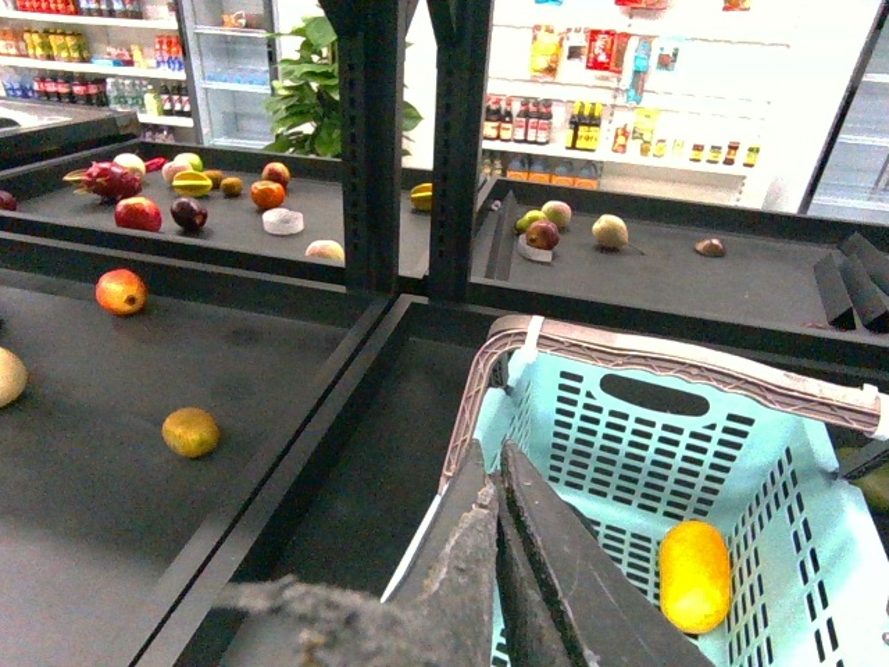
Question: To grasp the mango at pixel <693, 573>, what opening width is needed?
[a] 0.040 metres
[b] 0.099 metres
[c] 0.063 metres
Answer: [c]

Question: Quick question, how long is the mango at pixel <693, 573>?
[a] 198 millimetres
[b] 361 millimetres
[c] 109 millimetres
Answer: [c]

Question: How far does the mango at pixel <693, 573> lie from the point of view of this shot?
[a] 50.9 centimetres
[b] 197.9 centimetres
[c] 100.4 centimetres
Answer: [a]

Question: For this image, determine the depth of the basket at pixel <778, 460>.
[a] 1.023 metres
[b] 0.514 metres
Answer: [b]

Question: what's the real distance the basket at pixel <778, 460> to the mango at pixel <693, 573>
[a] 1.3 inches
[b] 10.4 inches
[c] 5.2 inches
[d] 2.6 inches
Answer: [c]

